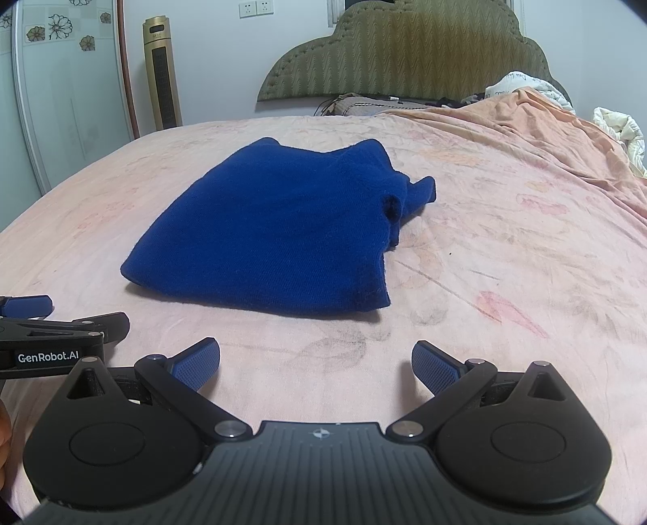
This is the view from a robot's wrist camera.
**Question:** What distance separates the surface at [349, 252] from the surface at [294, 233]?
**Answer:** 4.9 centimeters.

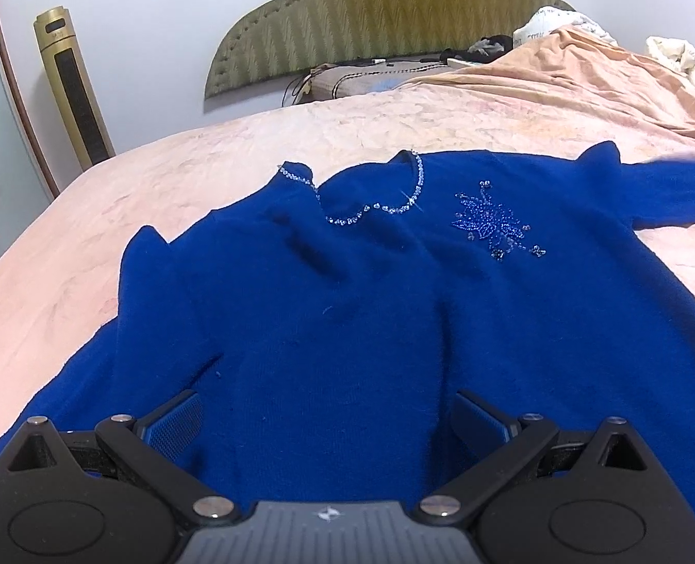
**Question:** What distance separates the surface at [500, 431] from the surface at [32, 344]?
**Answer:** 37.1 centimeters.

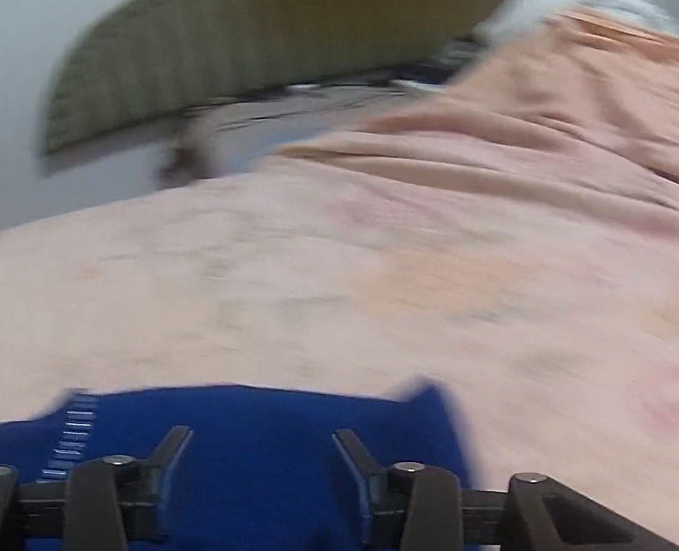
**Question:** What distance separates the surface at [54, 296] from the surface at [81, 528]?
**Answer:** 43.5 centimeters.

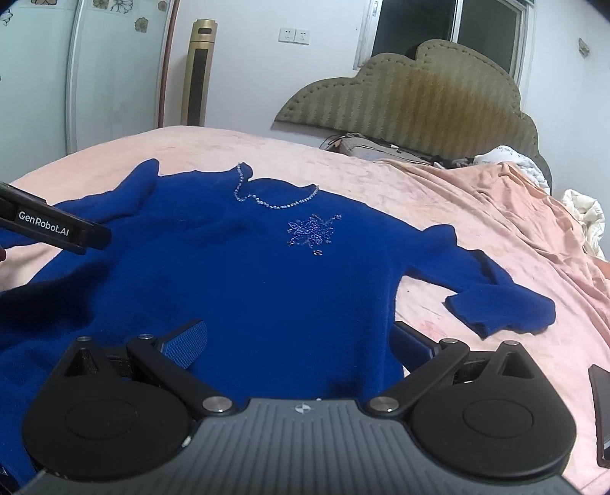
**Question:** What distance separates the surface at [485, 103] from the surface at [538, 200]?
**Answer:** 116.0 centimeters.

